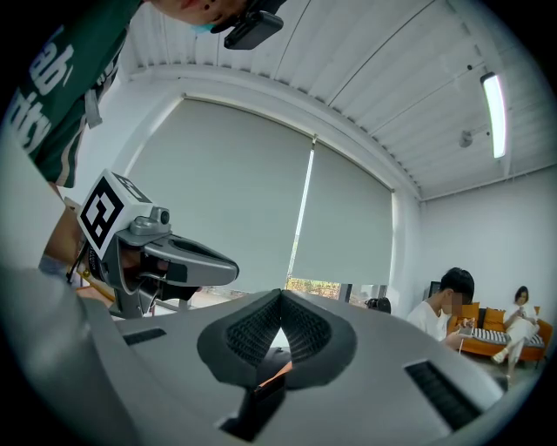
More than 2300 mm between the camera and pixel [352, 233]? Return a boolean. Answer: false
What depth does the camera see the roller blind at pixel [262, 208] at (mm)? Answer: 1294 mm
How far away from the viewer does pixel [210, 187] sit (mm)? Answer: 1158 mm
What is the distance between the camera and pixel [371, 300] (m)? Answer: 1.719 m
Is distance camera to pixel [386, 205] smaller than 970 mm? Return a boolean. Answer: false
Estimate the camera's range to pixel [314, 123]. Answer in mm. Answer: 1483 mm
